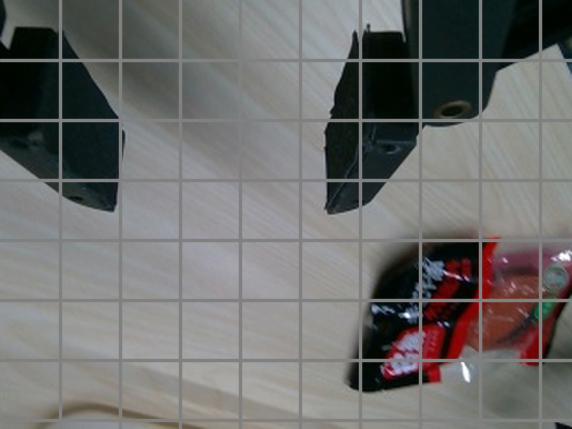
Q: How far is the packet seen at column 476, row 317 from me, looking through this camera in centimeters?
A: 24.0 cm
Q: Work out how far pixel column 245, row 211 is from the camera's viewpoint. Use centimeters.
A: 16.7 cm
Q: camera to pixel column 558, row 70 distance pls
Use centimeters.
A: 19.6 cm
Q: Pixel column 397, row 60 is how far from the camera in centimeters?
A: 7.1 cm
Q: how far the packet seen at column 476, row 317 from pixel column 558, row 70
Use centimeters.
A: 14.0 cm
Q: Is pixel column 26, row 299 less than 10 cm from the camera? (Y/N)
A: N
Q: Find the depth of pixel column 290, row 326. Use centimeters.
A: 21.1 cm
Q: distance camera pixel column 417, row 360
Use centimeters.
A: 25.0 cm
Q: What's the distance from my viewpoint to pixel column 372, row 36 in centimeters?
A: 7.1 cm
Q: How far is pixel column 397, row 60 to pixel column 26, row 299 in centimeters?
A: 15.8 cm
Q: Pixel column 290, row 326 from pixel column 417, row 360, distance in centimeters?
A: 9.5 cm
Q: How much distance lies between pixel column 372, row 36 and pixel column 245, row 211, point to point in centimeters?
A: 10.6 cm
